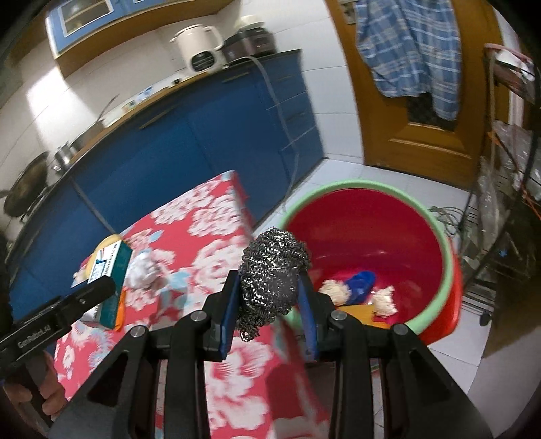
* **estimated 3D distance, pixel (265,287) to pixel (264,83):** 1.018 m
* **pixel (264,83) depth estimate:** 0.839 m
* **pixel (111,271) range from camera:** 0.147 m
